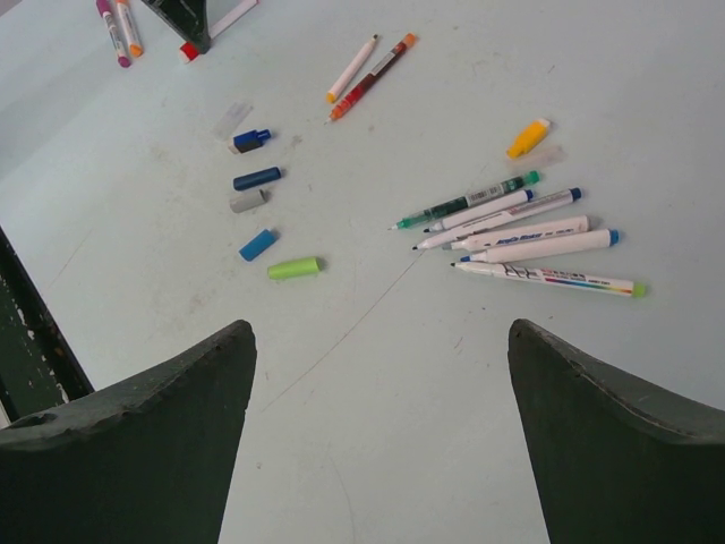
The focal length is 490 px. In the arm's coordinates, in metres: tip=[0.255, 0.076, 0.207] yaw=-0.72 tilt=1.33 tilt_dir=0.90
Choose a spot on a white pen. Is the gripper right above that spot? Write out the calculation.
White pen: at (573, 226)
Going straight down, the gripper lands at: (443, 424)
Gap right in the image ≈ 0.103 m
Gap up in the image ≈ 0.133 m
Image right, in the arm's axes = (cos(yaw), sin(yaw)) = (cos(-0.72), sin(-0.72)) = (0.752, -0.659)
Image up, in the arm's axes = (-sin(yaw), cos(yaw)) = (0.659, 0.752)
Move = gap right × image right + gap up × image up = 0.103 × (0.752, -0.659) + 0.133 × (0.659, 0.752) = (0.165, 0.032) m
Target = tip + move = (0.255, 0.076) + (0.165, 0.032) = (0.420, 0.108) m
Distance to move = √(0.165² + 0.032²) = 0.168 m
Lined up (within 0.02 m)? 0.168 ≥ 0.02, so no
